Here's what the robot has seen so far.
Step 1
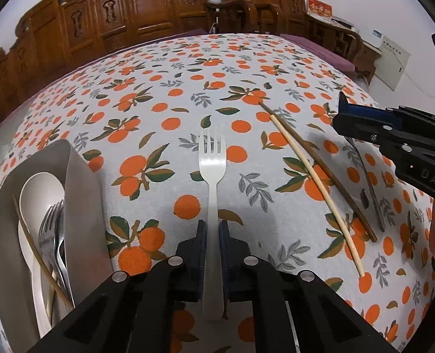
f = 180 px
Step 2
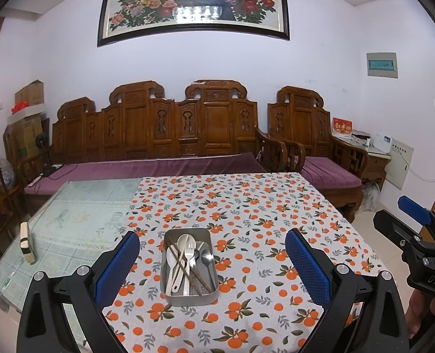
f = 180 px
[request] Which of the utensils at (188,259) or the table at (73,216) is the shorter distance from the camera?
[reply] The utensils
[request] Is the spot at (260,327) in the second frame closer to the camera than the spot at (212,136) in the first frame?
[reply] No
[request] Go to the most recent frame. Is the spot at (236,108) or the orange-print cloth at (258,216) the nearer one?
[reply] The orange-print cloth at (258,216)
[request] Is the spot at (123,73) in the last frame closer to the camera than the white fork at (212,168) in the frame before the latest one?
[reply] No
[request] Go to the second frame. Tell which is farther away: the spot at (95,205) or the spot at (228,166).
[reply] The spot at (228,166)
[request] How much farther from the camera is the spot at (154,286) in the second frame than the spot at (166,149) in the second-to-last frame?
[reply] 184mm
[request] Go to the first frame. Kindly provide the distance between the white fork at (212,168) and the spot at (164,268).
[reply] 101mm
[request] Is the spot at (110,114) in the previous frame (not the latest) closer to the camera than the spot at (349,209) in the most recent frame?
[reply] Yes
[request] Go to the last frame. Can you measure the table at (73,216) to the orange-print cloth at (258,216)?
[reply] 732mm
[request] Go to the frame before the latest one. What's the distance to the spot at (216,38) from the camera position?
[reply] 411mm
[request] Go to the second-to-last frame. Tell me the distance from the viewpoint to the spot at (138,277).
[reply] 68mm
